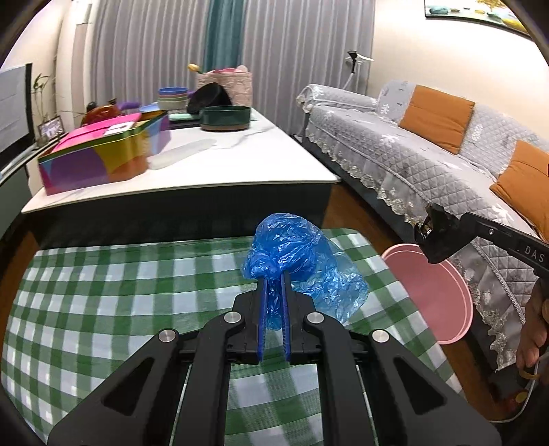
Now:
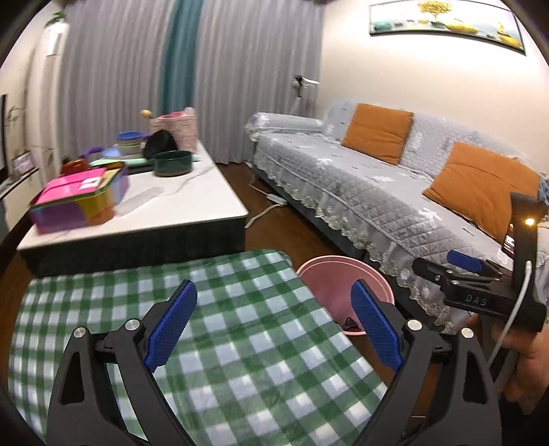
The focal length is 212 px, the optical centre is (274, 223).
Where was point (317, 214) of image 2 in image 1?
[379, 196]
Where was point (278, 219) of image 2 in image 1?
[332, 197]
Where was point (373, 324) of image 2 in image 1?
on the gripper
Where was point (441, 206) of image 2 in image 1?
[508, 205]
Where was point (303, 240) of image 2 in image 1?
[360, 223]
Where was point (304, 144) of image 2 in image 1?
[363, 119]
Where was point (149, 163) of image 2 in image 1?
[196, 118]
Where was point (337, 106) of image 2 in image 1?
[394, 86]
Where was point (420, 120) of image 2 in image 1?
[480, 111]
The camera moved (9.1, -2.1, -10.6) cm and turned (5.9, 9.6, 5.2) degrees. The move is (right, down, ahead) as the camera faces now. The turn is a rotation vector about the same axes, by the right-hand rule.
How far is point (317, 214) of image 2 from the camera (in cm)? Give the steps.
Same point in image 1: (379, 196)
Lens distortion: too large to triangulate
Depth by eye: about 100.6 cm
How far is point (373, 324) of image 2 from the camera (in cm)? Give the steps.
Same point in image 1: it moves with the camera, so can't triangulate
Depth by eye: about 8.3 cm
